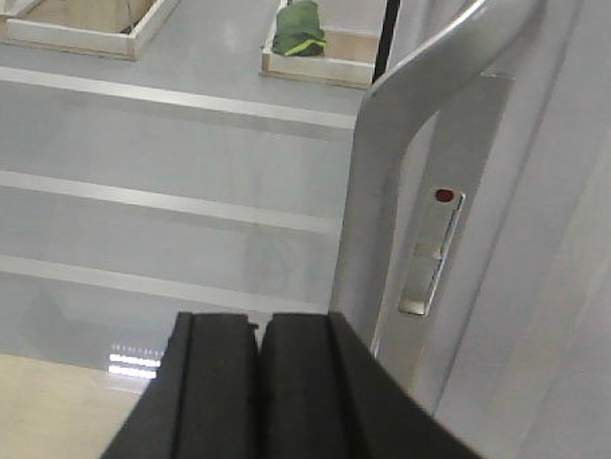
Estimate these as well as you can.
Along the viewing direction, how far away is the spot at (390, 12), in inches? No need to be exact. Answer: 14 in
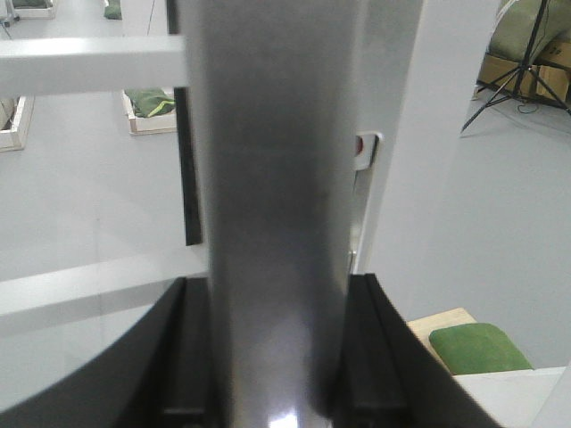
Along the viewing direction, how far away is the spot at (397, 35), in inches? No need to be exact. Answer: 9 in
